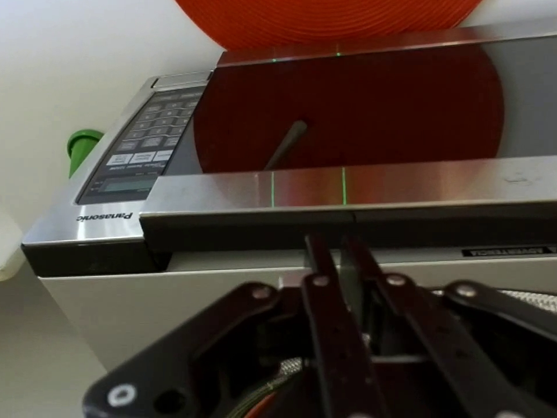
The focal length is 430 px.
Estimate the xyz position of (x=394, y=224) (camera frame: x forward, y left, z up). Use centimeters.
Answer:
(23.5, -6.3, -0.8)

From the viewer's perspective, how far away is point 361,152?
0.910 feet

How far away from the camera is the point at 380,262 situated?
0.813 ft

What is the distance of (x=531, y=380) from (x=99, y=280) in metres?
0.25

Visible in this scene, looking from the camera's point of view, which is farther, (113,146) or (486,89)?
(113,146)

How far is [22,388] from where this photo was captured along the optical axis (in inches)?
31.18

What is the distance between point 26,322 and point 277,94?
838 millimetres

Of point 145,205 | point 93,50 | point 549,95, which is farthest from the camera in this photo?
point 93,50

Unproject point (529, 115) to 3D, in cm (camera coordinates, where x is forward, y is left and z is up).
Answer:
(28.4, -16.2, 6.0)

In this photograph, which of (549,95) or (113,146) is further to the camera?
(113,146)

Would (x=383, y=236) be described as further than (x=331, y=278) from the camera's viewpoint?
Yes

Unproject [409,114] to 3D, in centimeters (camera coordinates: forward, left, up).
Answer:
(30.8, -9.3, 6.7)

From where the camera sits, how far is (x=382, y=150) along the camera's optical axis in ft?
0.91

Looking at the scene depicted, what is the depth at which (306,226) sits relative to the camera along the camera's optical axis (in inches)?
9.46

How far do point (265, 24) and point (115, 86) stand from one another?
0.655 feet

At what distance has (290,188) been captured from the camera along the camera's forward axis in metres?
0.25

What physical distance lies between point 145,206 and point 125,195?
4.9 cm

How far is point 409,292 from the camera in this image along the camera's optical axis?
123 millimetres

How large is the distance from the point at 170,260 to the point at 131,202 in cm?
4.9

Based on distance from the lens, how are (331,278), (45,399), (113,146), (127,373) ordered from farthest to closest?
(45,399)
(113,146)
(331,278)
(127,373)

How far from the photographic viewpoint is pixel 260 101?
35.7 cm

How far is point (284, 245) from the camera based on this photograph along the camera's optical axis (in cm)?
25.2

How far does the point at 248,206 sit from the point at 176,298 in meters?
0.09
